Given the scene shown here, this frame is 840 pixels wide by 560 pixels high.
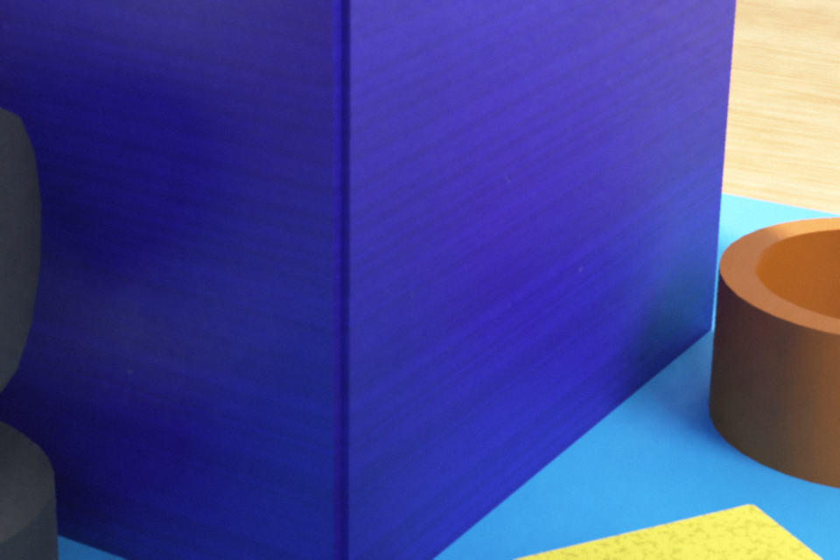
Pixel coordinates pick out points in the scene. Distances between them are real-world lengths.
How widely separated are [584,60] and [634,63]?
0.034 m

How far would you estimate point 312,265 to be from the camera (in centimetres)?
50.5

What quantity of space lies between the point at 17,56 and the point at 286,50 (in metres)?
0.084

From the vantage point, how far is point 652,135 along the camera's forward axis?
64.1 centimetres

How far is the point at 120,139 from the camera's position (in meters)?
0.525

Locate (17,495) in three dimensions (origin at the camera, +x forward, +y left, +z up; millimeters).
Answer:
(533, 100, -54)

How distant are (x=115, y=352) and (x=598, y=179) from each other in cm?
15.3

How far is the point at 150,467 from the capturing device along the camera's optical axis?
1.827 feet

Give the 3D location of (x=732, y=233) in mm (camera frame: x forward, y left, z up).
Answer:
(801, -117, 18)

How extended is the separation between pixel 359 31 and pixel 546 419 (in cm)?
17.3

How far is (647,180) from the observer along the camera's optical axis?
0.645m

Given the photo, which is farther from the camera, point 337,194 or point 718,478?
point 718,478

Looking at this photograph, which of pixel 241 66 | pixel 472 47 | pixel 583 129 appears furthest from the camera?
pixel 583 129

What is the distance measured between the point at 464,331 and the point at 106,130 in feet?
0.356

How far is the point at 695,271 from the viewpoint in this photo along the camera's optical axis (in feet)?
2.278

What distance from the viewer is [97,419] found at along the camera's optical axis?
56.1cm

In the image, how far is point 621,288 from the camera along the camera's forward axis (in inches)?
25.42

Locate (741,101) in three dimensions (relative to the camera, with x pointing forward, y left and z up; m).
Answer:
(3.236, -0.488, 0.270)

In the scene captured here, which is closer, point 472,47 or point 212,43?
point 212,43

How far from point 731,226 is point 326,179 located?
343 millimetres

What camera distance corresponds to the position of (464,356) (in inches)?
22.26

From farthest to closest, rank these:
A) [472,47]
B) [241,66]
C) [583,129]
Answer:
[583,129] > [472,47] > [241,66]
